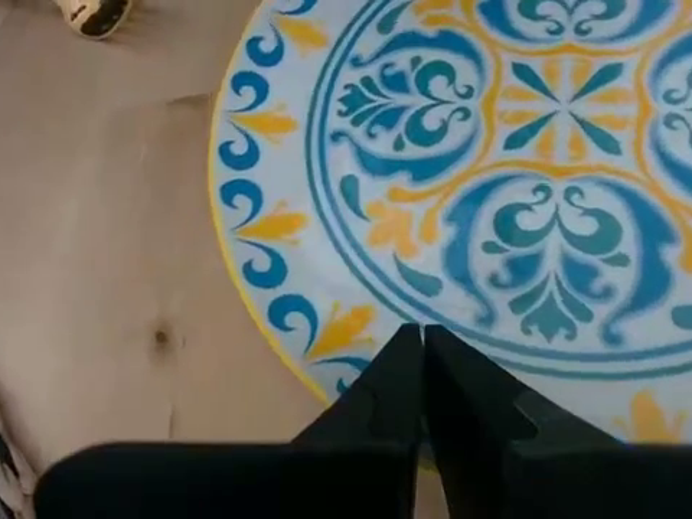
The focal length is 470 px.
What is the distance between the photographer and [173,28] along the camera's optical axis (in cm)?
15.9

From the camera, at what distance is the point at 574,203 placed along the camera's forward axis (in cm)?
10.3

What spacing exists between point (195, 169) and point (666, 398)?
12.4cm

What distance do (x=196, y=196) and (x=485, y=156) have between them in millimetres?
75

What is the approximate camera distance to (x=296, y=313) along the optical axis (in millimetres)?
106

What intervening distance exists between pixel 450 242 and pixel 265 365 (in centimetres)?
4.9

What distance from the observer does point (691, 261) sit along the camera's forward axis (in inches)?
3.67

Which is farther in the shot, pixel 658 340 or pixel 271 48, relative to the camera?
pixel 271 48

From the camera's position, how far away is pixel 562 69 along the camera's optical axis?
116mm

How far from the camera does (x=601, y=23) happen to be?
117 millimetres

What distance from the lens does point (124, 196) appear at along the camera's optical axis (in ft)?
0.430

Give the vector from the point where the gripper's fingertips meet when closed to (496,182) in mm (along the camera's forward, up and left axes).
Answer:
(1, 37, -19)

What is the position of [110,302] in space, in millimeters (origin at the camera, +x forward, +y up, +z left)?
(117, -10, 57)

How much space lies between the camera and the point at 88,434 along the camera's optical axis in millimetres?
104

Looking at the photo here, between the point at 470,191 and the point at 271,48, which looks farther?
the point at 271,48

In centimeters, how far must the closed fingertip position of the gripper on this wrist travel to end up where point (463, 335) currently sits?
1.2

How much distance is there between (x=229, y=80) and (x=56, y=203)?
0.059 meters

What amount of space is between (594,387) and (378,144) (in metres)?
0.075

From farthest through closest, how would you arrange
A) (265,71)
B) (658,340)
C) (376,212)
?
(265,71) → (376,212) → (658,340)

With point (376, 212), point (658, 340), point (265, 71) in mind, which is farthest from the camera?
point (265, 71)

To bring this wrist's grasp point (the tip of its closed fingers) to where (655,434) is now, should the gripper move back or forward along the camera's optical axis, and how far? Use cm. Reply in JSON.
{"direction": "back", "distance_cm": 2.2}

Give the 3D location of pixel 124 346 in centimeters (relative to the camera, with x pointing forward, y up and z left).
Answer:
(11.1, -2.0, 5.1)

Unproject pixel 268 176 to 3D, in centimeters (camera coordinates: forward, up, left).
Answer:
(12.1, 2.1, 1.9)

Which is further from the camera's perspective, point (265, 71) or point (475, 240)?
point (265, 71)

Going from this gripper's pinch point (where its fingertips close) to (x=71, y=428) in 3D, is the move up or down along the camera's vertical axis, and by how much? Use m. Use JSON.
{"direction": "down", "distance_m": 0.018}

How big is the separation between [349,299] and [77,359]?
65mm

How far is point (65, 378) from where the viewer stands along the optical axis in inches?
4.36
